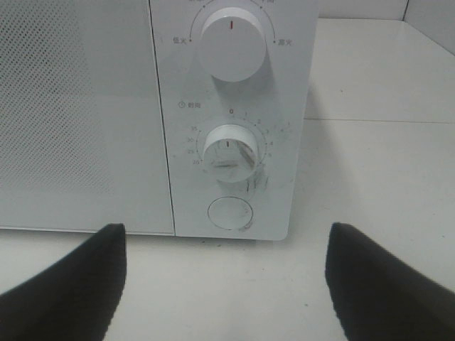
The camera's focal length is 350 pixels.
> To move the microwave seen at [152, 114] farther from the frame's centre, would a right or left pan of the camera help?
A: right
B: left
A
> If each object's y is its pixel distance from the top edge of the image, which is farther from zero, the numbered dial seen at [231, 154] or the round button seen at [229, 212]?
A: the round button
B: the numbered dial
A
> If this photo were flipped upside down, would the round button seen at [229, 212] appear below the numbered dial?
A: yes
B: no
B
